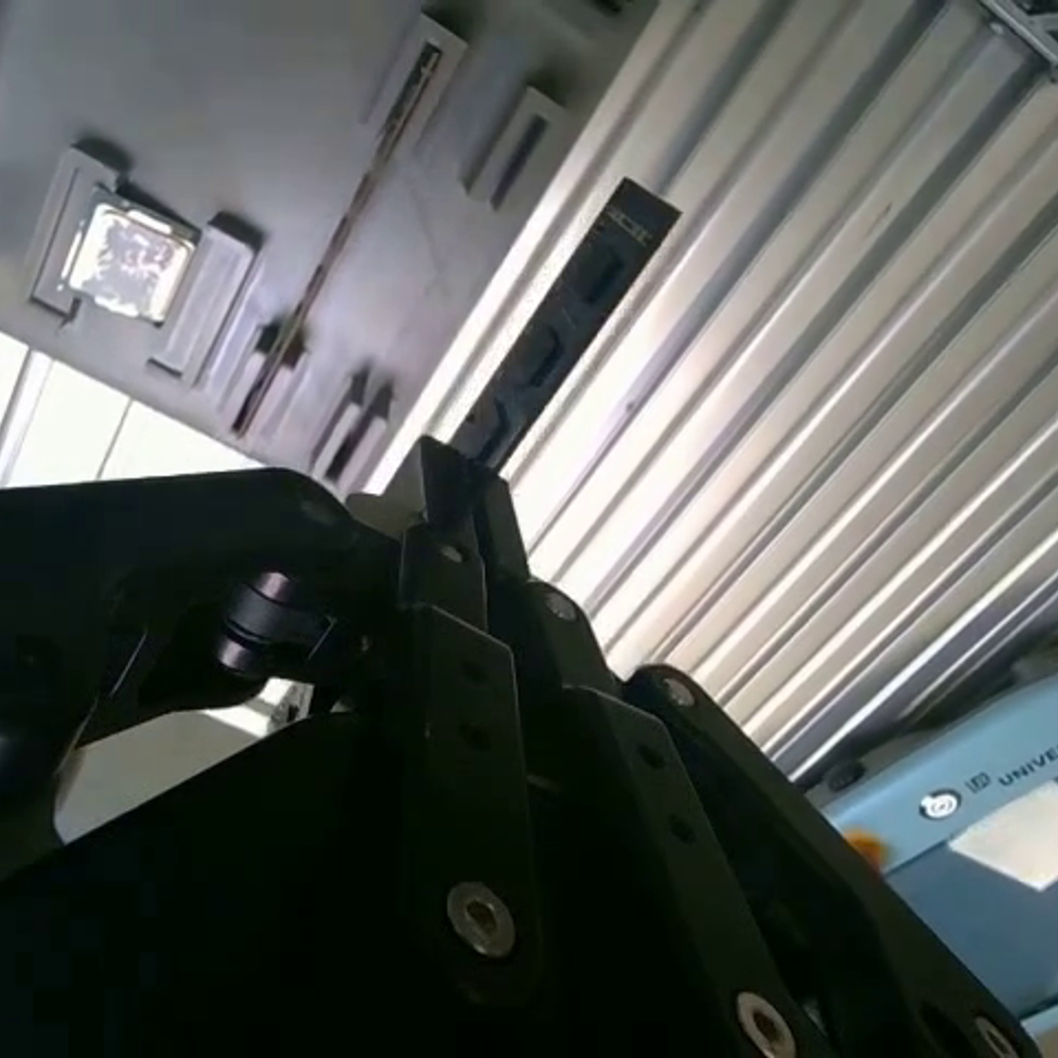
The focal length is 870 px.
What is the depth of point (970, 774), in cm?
35.4
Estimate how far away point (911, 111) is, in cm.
27.2
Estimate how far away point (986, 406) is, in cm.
32.0
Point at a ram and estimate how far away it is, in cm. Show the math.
Pixel: (563, 331)
Edge pixels: (470, 456), (652, 196)
Size in pixels = √((652 − 470)² + (456 − 196)²) = 317 px
Real size ≈ 5.1 cm
Distance from the camera = focal length × real size / size in pixels = 870 × 5.1 / 317 = 14.0 cm
